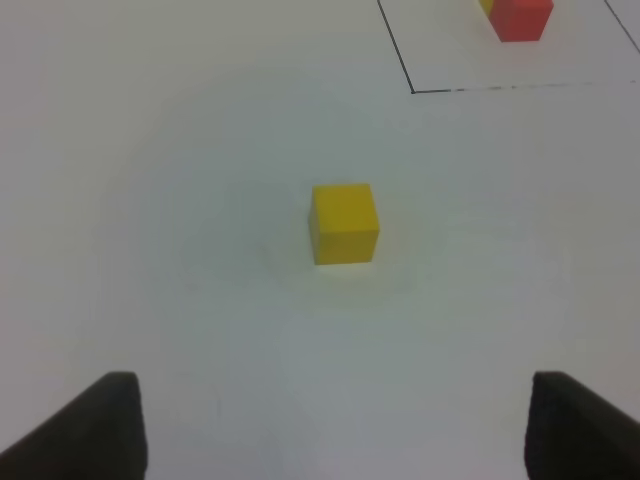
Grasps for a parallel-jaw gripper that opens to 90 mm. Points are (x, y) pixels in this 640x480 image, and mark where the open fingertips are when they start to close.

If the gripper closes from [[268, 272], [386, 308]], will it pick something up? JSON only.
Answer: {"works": false, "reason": "misses"}

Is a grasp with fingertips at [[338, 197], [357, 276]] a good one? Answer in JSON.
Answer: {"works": true}

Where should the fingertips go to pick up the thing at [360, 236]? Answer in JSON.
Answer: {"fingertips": [[297, 237], [385, 232]]}

